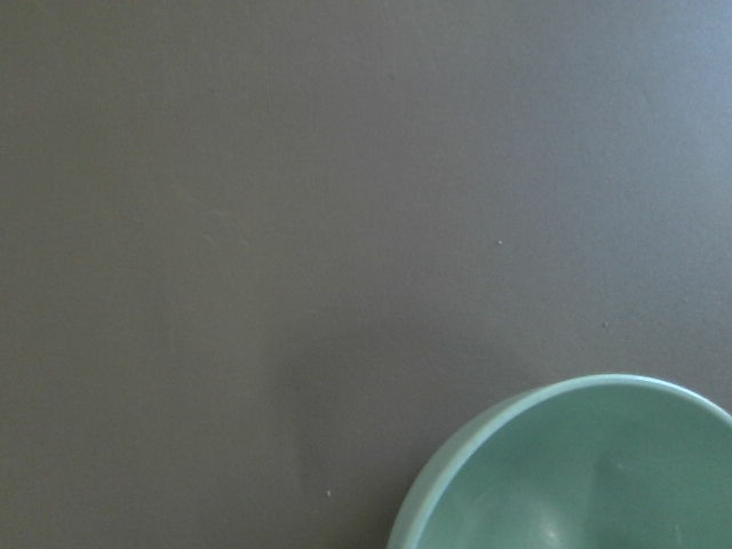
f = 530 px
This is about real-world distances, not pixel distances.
Straight-line distance, point (698, 38) to point (460, 188): 6 inches.
In this image, the depth of point (154, 411) is roughly 7 inches.
Between point (698, 38) and point (28, 356), the one that comes first in depth is point (28, 356).
Of the two, point (95, 120) and point (460, 188), the farther is point (460, 188).
From the viewpoint of this photo, point (313, 427) is 7 inches away.
From the viewpoint of this photo, point (318, 429) is 7 inches away.
The segment joining point (154, 411) and point (313, 427) has a length of 2 inches.
